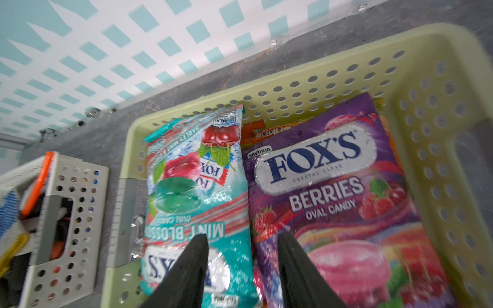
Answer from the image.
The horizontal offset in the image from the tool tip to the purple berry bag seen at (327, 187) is 6 centimetres to the right.
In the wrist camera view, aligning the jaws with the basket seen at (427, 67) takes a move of 13 centimetres to the right and 8 centimetres up.
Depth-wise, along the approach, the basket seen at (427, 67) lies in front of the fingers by 8 centimetres.
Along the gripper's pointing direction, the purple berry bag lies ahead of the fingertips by 4 centimetres.
